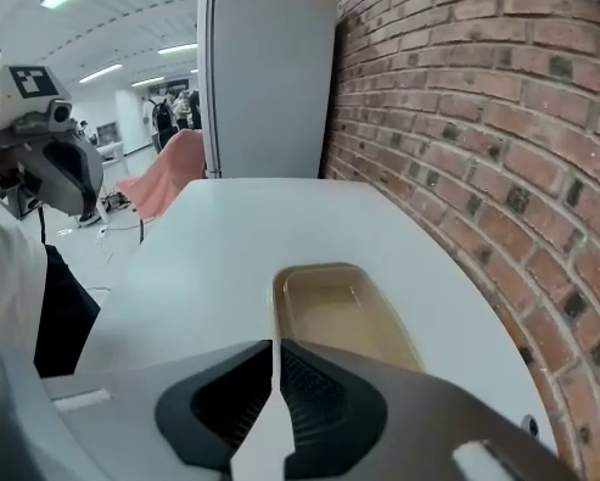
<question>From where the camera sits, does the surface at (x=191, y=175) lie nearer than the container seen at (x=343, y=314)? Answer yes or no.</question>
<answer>no</answer>
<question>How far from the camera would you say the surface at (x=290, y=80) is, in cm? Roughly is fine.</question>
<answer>It's 62 cm away.</answer>
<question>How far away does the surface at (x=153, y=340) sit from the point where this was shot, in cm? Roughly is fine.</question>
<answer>That's 14 cm.</answer>
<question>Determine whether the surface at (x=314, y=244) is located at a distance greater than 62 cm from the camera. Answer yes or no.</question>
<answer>no</answer>
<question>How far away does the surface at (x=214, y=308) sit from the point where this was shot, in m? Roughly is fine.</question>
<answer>It's 0.19 m away.</answer>
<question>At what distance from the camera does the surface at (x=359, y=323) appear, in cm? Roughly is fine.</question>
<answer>19 cm.</answer>
